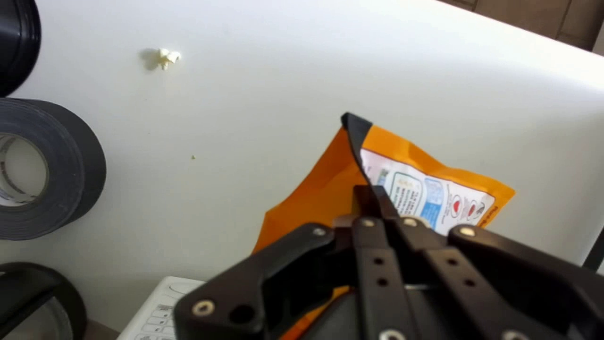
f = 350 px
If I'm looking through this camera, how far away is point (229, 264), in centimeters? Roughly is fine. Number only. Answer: 45
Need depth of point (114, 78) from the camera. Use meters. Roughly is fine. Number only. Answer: 0.41
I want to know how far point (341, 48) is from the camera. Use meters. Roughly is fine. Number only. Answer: 0.42
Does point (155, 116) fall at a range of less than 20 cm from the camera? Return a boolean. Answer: false
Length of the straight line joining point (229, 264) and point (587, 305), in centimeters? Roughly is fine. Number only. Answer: 41
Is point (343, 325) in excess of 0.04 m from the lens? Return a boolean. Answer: true
